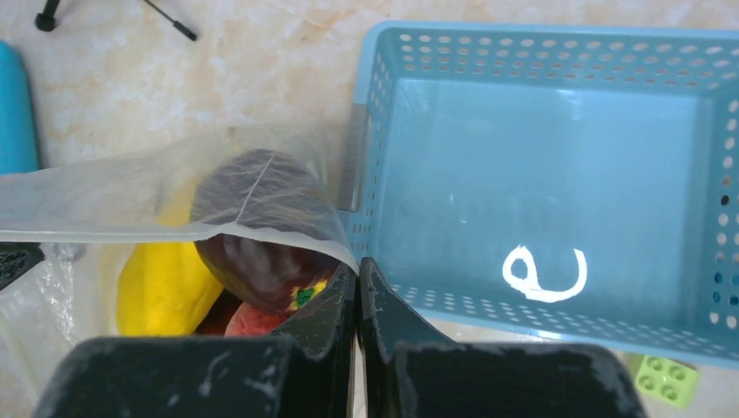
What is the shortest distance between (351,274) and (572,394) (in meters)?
0.091

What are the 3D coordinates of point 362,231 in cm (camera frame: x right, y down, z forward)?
(-0.6, 1.6, 31.3)

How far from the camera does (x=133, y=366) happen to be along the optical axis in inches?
1.26

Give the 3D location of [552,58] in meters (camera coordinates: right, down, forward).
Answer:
(0.141, -0.118, 0.290)

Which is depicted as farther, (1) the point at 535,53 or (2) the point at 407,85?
(2) the point at 407,85

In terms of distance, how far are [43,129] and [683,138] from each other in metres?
0.651

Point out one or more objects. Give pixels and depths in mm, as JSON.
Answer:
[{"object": "apple", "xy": [252, 321], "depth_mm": 200}]

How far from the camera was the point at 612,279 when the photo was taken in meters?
0.313

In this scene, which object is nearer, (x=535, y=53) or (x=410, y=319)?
(x=410, y=319)

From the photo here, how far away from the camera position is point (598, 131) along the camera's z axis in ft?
1.060

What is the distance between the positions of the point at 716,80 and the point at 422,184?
0.234 meters

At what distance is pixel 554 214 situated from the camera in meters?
0.325

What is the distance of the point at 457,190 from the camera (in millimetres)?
341

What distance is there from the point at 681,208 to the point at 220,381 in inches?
15.29

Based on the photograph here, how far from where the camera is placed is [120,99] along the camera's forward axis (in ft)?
1.357

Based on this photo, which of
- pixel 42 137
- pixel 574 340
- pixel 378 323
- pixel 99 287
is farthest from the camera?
pixel 42 137

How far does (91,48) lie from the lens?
42.6 centimetres

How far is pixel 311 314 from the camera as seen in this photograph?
0.087 m
